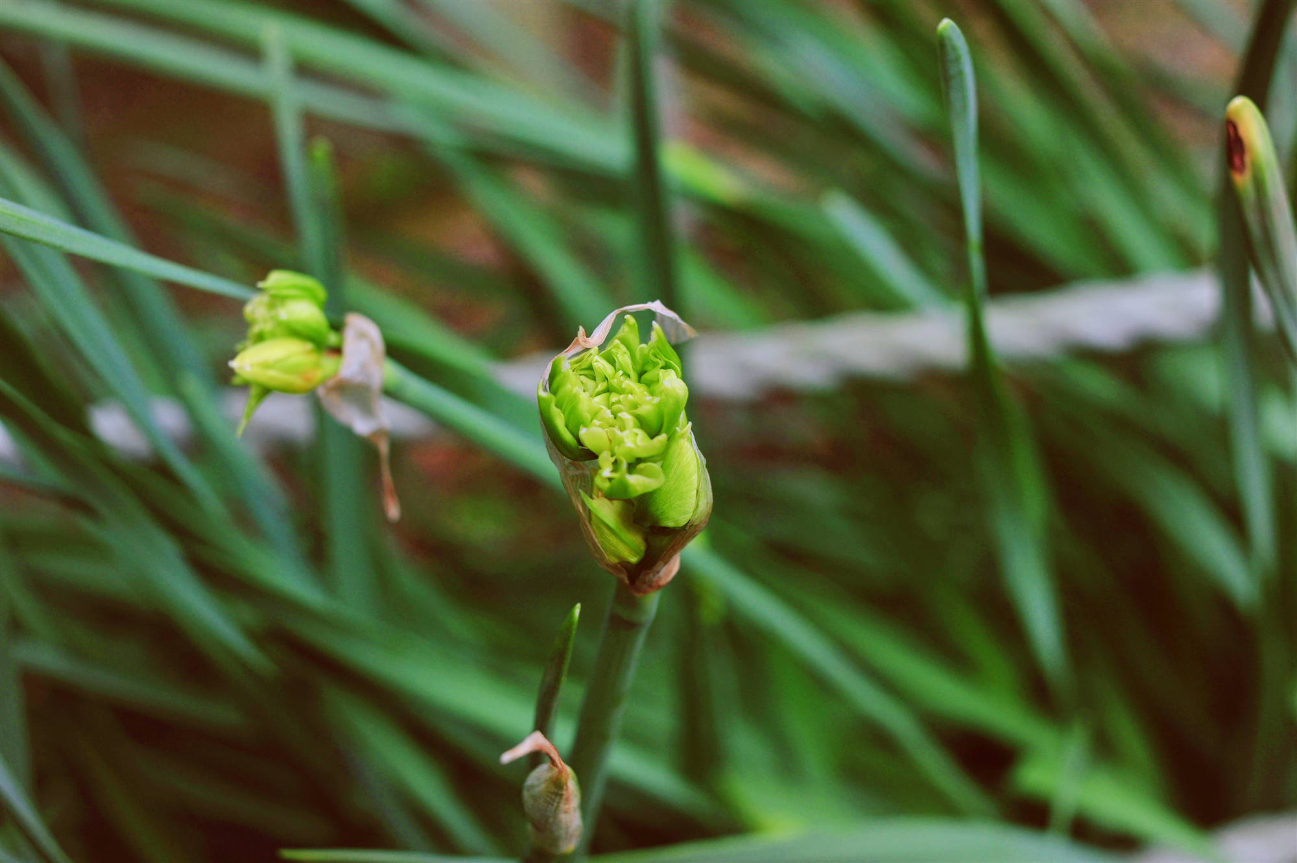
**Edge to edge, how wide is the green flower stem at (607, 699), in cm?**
0.6 cm

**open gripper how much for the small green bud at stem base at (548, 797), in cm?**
0.9 cm

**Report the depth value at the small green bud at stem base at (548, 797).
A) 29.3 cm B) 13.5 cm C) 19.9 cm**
B)

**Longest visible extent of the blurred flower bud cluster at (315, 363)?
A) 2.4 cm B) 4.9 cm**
B)

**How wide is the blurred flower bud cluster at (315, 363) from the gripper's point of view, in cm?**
3.0 cm

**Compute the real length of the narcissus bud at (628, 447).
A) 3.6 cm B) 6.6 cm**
A)

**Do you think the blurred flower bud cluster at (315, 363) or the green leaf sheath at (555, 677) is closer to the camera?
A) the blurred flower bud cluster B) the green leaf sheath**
B)

